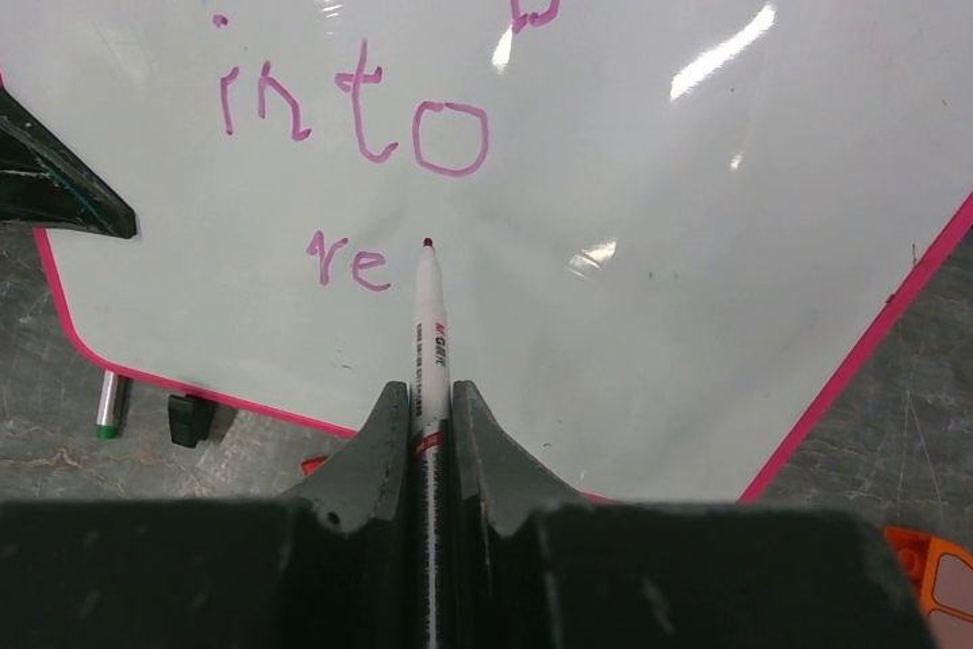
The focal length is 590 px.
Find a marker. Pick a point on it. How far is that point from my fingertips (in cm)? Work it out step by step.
Where the fingertips would meet: at (435, 394), depth ≈ 14.9 cm
Marker: at (115, 384), depth ≈ 32.0 cm
Forward = object depth − fingertip depth = 32.0 − 14.9 = 17.1 cm
Right of the fingertips ≈ -17.8 cm
Down from the fingertips ≈ 1.5 cm
Straight-line distance = √(forward² + right² + down²) = √(17.1² + (-17.8)² + 1.5²) = 24.7 cm
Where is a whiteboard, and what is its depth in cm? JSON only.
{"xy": [684, 172], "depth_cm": 19.2}
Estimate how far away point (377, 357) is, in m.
0.266
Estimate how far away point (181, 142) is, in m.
0.225
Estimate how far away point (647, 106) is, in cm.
18.4
